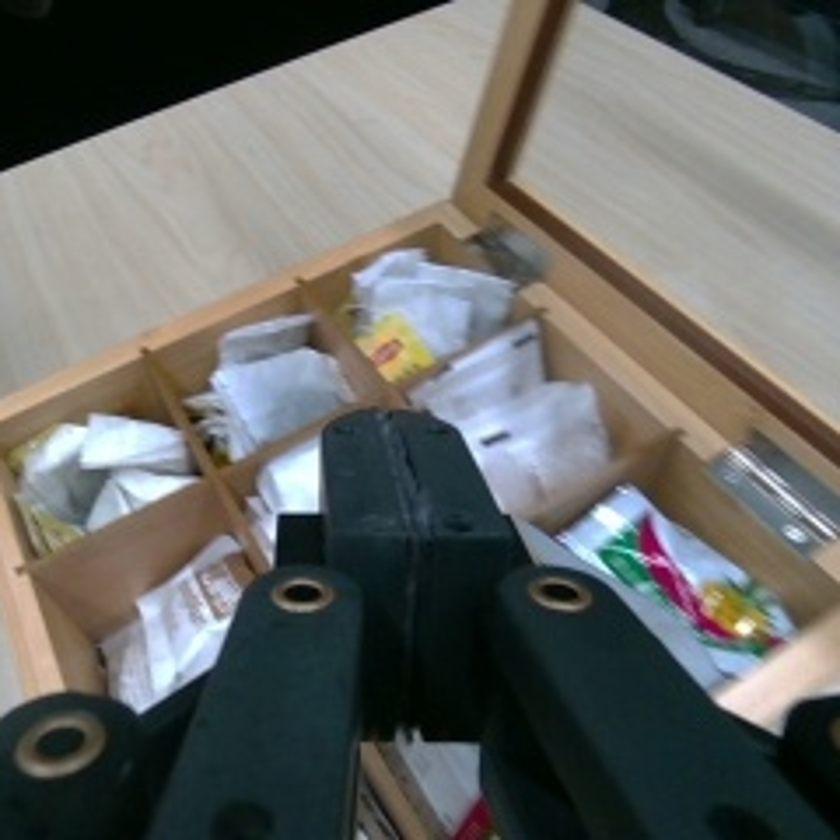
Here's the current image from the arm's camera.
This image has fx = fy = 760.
What horizontal direction, left or right, takes the hinge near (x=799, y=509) to the yellow Lipton tag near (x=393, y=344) in this picture?
Left

Would the box near (x=817, y=351) have to shift to the right or to the left to be centred horizontally in the shot?
Left

Should the yellow Lipton tag go down or up in the frame in order to reach the hinge?
Down

If the fingers spread to 30 mm, is the hinge too wide for them?
No

Does the hinge lie closer to the camera than the box near (x=817, y=351), or farther from it?
Closer

can you tell me if the box near (x=817, y=351) is down or up from the hinge in the picture?
Up

